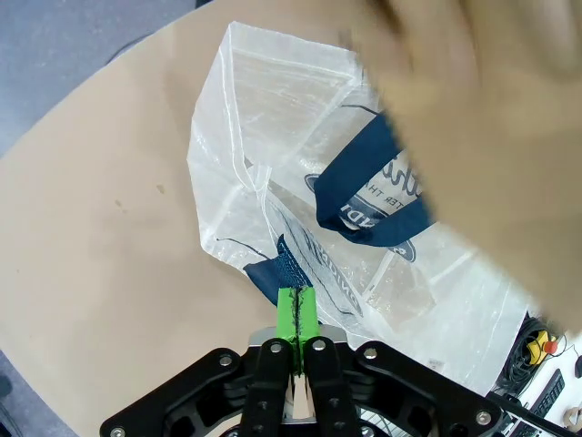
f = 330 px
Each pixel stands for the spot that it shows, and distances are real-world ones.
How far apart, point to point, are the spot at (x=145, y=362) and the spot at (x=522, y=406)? about 102.5 cm
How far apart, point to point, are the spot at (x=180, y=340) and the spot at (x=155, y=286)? about 8.1 cm
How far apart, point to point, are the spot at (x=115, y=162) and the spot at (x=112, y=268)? about 13.5 cm
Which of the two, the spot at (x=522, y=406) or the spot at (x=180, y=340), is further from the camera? the spot at (x=522, y=406)
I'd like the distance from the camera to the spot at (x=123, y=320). about 38.7 cm
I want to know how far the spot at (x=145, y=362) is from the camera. about 39.6 cm
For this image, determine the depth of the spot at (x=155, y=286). about 39.5 cm
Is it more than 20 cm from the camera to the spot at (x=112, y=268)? yes
